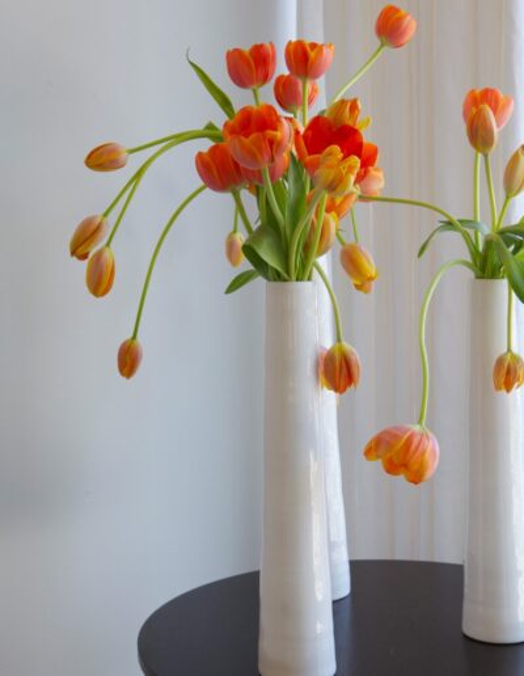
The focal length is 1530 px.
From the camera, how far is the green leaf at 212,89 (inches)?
70.2
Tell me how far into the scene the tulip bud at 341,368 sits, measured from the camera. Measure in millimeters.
1687
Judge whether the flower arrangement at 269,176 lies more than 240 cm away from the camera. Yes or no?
No.
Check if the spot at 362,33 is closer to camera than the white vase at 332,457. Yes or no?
No.
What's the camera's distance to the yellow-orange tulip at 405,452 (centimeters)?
165.8
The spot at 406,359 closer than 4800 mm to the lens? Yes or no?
Yes.
